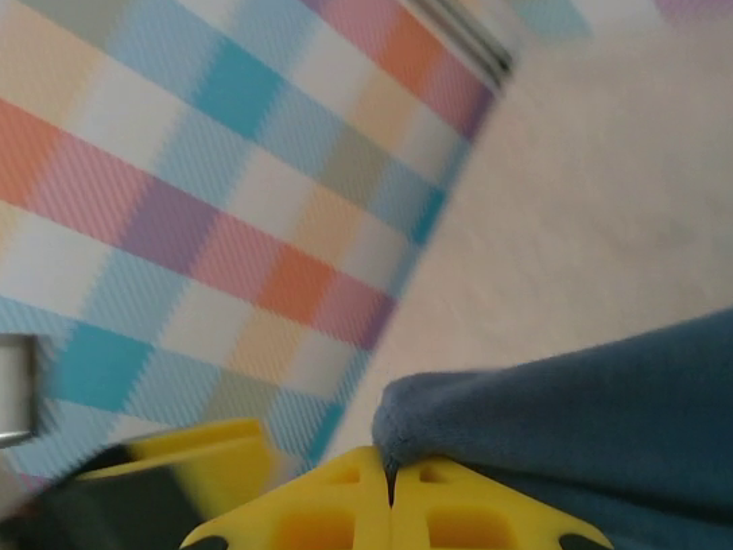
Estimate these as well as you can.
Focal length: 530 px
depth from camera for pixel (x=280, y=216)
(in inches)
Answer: 26.3 in
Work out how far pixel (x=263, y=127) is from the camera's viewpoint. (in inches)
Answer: 25.0 in
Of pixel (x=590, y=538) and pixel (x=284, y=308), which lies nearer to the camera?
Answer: pixel (x=590, y=538)
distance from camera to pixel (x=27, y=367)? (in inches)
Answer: 8.5 in
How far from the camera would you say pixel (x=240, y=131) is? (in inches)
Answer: 24.4 in
